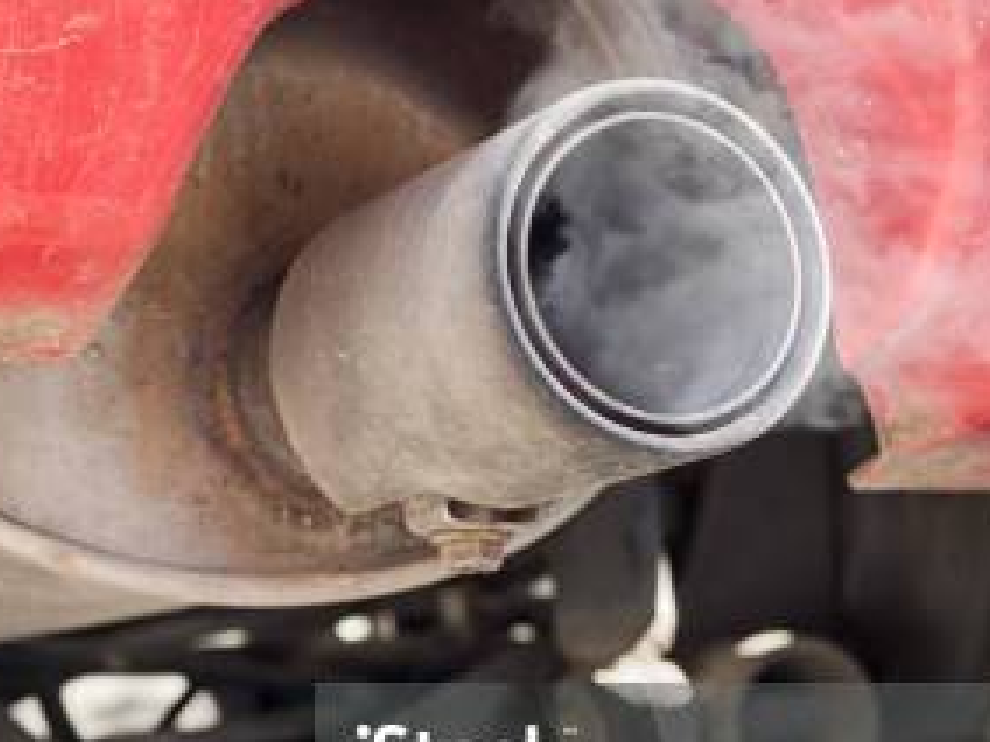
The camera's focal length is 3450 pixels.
- Quick one: depth of the exhaust pipe @ <201, 407>?
A: 0.374 m
B: 0.192 m
C: 0.729 m
- C
- Depth of the chrome exhaust tip from the viewer?
A: 0.634 m
B: 0.326 m
C: 0.086 m
D: 0.168 m
- A
- What's the z-distance of point <865, 302> from the camera?
A: 1.463 m
B: 0.706 m
- B
- what depth is point <40, 239> at
A: 0.185 m
B: 0.619 m
C: 1.132 m
D: 0.339 m
- B
